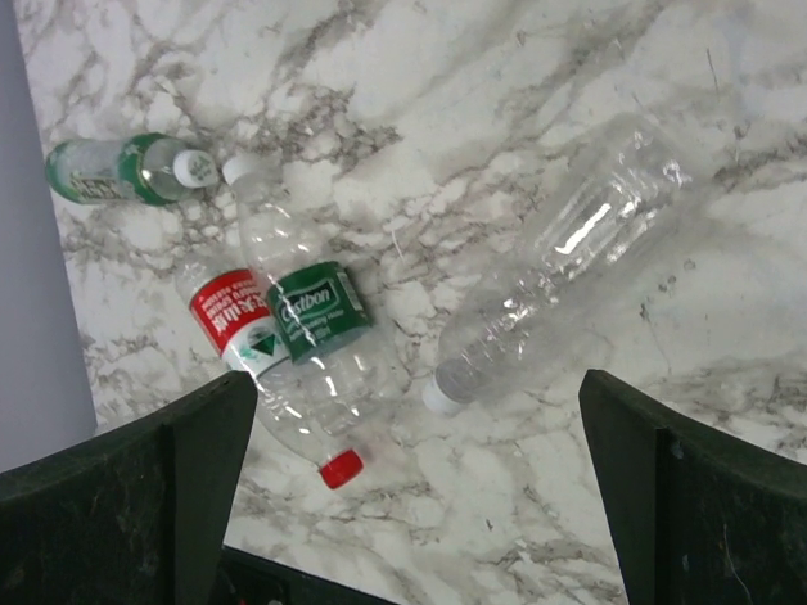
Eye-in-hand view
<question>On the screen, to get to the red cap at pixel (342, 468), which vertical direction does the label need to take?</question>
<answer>down</answer>
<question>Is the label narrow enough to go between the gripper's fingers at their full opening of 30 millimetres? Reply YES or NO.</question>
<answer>NO</answer>
